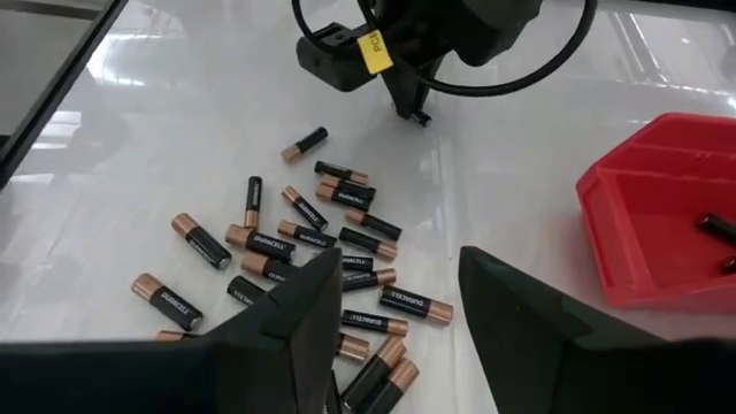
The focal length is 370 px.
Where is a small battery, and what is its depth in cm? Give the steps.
Pixel: (146, 288)
Endpoints: (136, 278), (198, 324)
Span in the image = √((198 − 136)² + (324 − 278)²) = 77 px
Real span ≈ 5.1 cm
Depth = focal length × real span ÷ span in the image = 370 × 5.1 ÷ 77 = 24.5 cm
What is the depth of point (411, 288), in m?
0.263
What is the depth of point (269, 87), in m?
0.348
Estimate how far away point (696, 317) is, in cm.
26.8
